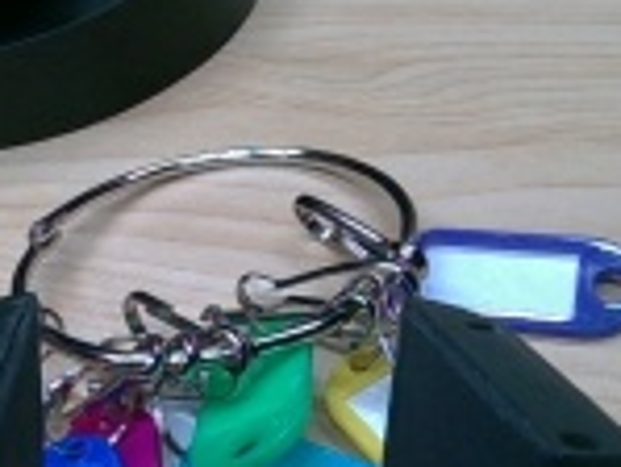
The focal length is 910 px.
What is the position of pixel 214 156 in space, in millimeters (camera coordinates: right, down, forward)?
(-25, -19, 231)

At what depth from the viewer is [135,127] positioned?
9.84 inches

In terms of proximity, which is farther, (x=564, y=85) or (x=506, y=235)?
(x=564, y=85)

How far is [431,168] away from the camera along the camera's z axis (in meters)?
0.221

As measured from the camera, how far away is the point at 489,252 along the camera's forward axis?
0.190m

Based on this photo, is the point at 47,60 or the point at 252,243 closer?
the point at 252,243

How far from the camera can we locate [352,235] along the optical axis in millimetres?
189

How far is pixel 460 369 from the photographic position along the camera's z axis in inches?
3.48

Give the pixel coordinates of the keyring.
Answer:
(210, 256)

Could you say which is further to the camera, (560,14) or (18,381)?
(560,14)

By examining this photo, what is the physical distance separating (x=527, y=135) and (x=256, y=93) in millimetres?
72

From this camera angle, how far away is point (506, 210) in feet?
0.679

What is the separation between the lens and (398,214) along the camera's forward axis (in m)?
0.210

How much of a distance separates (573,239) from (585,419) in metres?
0.114

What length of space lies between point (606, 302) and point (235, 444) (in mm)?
81

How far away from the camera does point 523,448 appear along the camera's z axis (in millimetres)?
77

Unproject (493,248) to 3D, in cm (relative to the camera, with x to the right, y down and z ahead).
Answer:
(3.5, 0.3, 19.1)

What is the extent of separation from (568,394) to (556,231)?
0.396 feet
